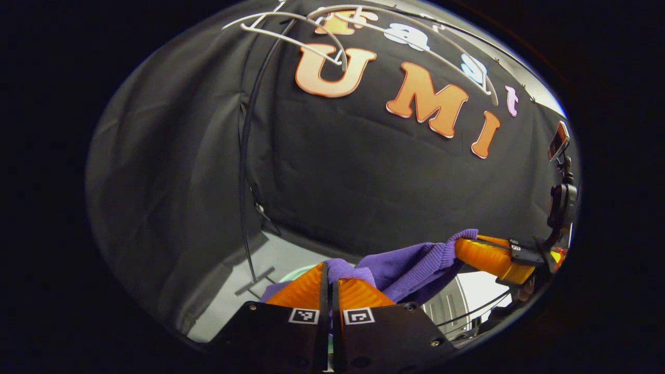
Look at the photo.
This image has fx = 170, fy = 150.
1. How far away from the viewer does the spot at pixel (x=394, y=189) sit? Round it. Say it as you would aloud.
eighty-three centimetres
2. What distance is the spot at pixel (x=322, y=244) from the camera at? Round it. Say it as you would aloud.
one hundred thirteen centimetres
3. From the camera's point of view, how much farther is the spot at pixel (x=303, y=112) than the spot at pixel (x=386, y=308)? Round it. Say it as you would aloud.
sixty-four centimetres
